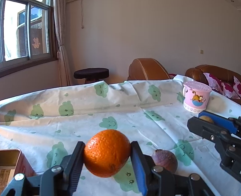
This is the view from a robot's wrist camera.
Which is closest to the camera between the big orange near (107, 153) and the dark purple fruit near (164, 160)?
Going with the big orange.
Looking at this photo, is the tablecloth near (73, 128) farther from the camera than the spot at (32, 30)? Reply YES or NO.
NO
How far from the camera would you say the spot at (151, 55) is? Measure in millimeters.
About 2364 millimeters from the camera.
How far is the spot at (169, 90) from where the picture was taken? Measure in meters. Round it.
0.45 meters.
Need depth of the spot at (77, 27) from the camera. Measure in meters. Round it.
Looks like 2.16 meters.
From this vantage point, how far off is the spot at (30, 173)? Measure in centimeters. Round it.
Looks like 14 centimeters.
